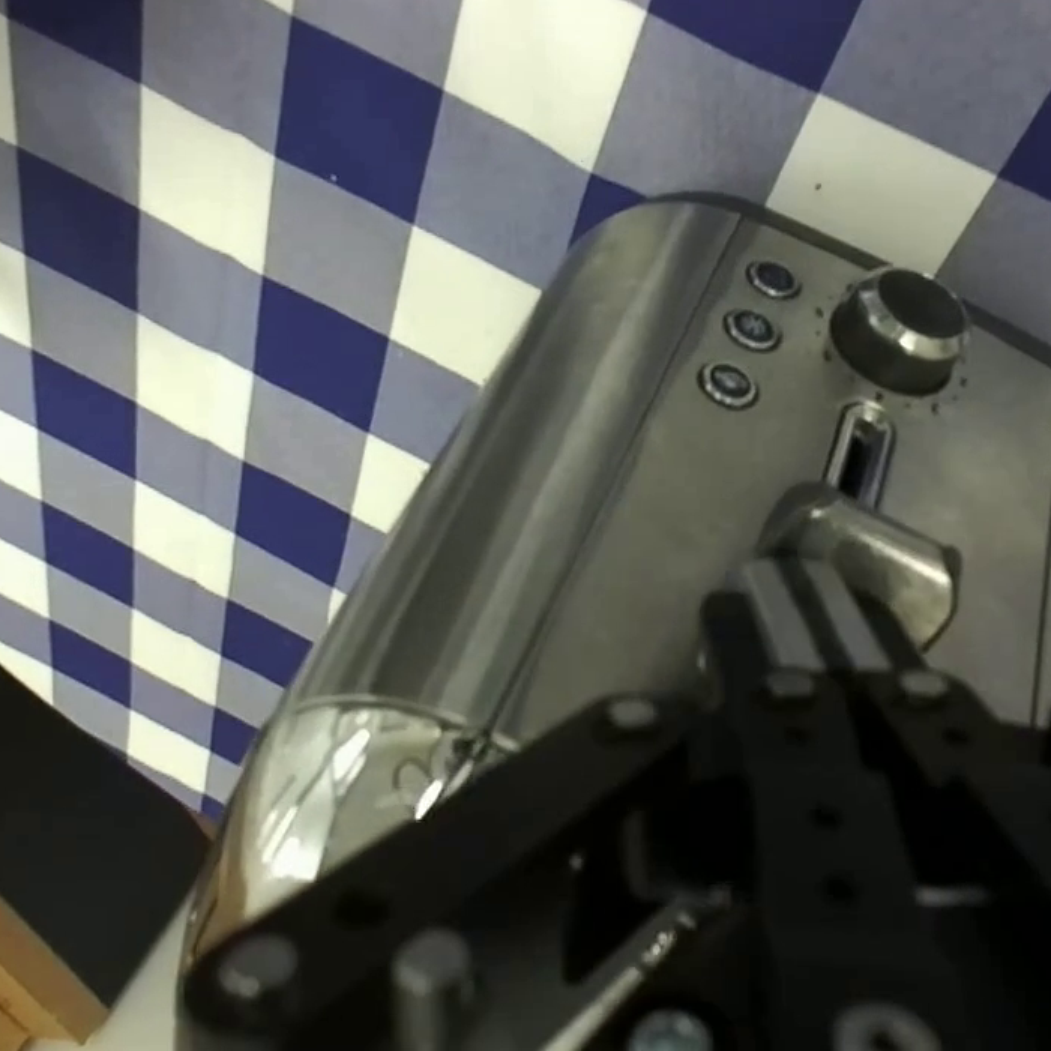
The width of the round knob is 2.6 cm.
